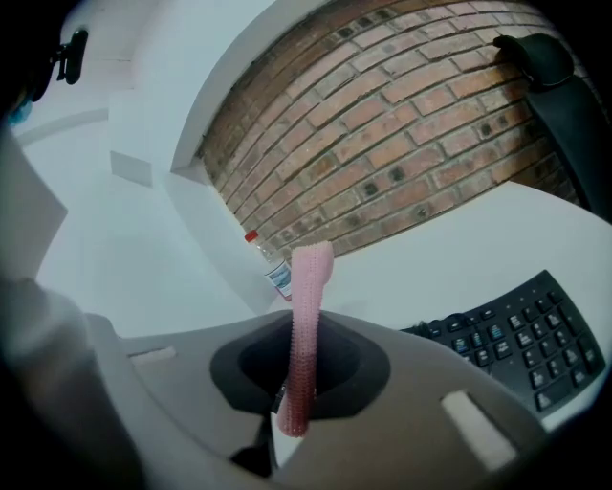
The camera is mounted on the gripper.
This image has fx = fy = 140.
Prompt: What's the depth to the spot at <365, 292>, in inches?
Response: 10.6

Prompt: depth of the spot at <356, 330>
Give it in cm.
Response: 6.6

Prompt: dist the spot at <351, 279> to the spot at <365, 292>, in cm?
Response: 6.6

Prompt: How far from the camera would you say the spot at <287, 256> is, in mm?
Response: 580

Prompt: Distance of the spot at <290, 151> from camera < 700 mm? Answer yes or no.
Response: yes

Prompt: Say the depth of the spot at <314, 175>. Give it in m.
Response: 0.395

